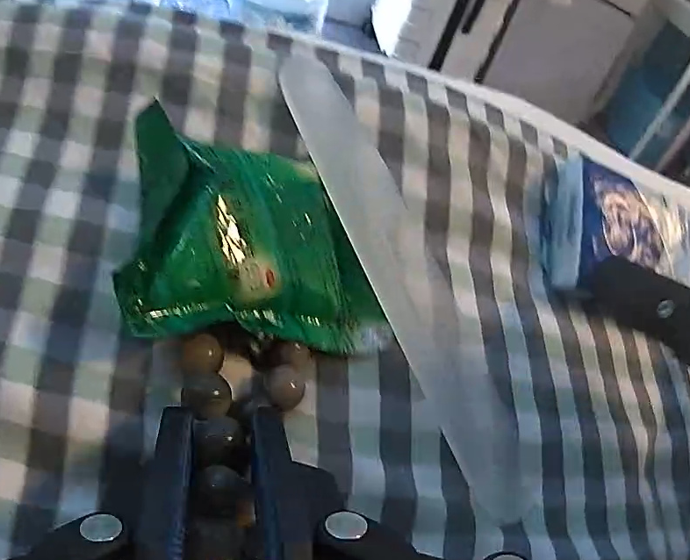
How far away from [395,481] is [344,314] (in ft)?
0.153

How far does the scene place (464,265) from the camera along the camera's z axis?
179 millimetres

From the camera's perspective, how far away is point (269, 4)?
1.134 m

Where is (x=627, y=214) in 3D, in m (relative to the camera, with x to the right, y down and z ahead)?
(0.115, -0.025, 0.195)

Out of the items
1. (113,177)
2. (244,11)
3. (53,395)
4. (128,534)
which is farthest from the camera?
(244,11)

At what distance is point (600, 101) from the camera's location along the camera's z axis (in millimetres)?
1807

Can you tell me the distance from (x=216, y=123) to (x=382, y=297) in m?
0.074

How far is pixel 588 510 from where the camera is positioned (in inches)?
6.01

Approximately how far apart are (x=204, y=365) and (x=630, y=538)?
0.153m

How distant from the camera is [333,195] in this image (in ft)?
0.505

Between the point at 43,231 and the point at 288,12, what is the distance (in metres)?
1.195

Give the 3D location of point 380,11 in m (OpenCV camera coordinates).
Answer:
(0.143, -0.804, 1.502)

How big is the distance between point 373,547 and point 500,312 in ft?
0.383

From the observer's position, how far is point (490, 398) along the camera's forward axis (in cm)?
15.9

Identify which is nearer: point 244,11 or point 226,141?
point 226,141

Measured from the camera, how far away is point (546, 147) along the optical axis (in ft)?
0.728

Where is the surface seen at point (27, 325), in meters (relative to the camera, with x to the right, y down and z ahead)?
(-0.079, 0.012, 0.118)

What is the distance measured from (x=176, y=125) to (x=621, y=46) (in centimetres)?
164.5

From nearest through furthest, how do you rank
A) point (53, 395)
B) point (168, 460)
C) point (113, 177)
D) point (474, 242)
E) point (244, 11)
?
point (168, 460), point (53, 395), point (113, 177), point (474, 242), point (244, 11)

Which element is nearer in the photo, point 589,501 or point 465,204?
point 589,501

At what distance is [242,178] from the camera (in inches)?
5.32

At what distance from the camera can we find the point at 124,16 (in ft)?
0.531

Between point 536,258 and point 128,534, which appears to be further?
point 536,258
